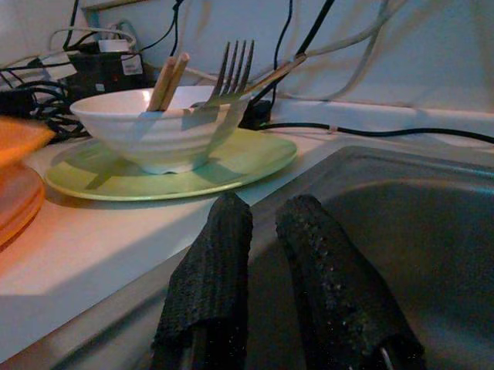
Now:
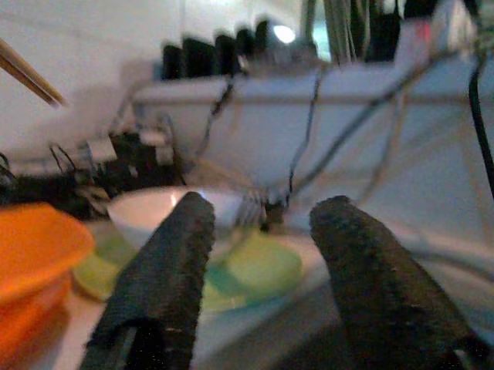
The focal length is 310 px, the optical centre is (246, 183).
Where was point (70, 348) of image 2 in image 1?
[55, 245]
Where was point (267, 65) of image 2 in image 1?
out of view
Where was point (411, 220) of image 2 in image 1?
[407, 95]
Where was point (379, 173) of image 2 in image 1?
[372, 46]
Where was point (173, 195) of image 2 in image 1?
[145, 91]
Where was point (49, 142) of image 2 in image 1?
out of view
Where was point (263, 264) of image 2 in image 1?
[254, 154]
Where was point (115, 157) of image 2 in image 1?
[75, 72]
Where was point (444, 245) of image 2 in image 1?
[442, 116]
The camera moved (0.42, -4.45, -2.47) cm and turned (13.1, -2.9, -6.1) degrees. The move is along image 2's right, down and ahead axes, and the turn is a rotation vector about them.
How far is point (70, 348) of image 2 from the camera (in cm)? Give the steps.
Match in image 1: (55, 245)
Lens distortion: small
With the camera's turn undone = (55, 245) rotated by (-13.1, 2.9, 6.1) degrees = (55, 299)
Shift in y = 299 - 348 = -49 px
Pixels from centre = 299 - 183 = 116 px
Depth = (focal length * move down - pixels from centre * move ahead) / shift = (310 * (-4.45) - 116 * (-2.47)) / (-49) = (-1379.5 - (-286.52)) / (-49) = -1092.98 / (-49) = 22.3 cm
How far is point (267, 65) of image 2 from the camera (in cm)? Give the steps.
Match in image 1: out of view, so can't triangulate
Depth by eye: about 44.4 cm
